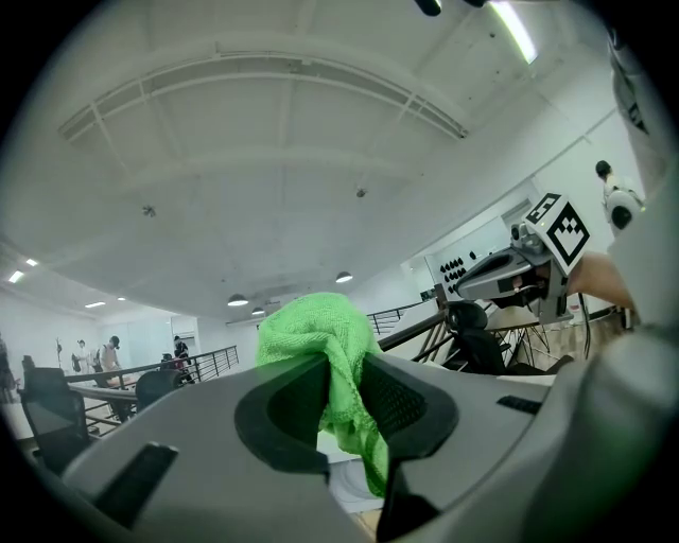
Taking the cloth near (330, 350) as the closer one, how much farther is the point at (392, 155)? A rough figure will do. 2.4 meters
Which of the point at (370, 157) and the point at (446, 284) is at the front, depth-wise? the point at (370, 157)
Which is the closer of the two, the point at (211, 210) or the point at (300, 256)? the point at (211, 210)
